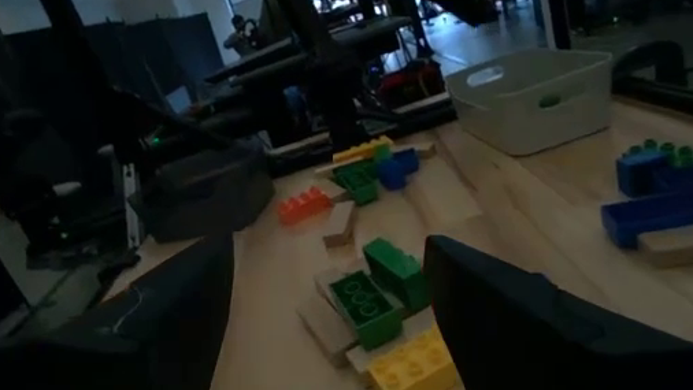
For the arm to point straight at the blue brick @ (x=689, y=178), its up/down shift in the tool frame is 7.0 cm down.
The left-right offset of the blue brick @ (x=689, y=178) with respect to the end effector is 30.2 cm to the right.
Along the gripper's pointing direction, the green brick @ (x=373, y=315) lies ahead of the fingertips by 15.9 cm.
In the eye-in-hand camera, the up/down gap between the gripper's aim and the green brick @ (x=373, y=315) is 14.5 cm down.
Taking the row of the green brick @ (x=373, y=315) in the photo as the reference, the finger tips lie above it.
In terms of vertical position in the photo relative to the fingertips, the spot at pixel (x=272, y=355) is further down.
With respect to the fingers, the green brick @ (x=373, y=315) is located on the right.
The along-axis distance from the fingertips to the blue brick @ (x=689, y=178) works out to 22.9 cm.
